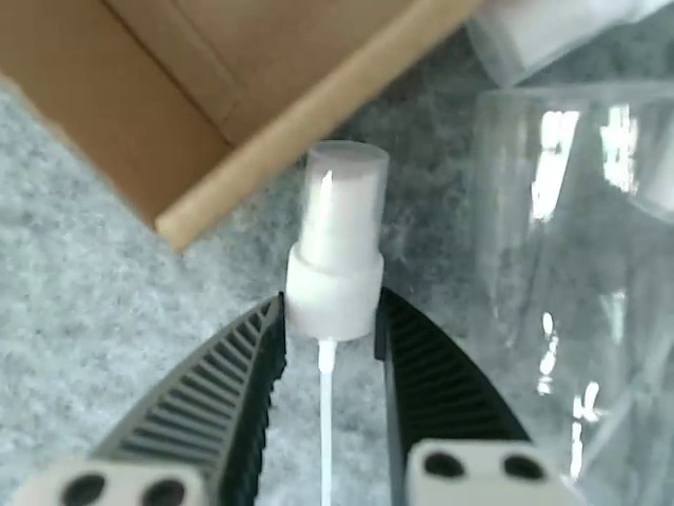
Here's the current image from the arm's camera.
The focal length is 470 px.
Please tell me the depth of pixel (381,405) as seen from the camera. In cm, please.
13.8 centimeters

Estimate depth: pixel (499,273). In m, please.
0.121 meters

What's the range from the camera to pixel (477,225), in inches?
4.6 inches

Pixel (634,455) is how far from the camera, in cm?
14.1 centimeters

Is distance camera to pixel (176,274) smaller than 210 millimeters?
Yes

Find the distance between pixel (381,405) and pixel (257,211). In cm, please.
6.6 centimeters

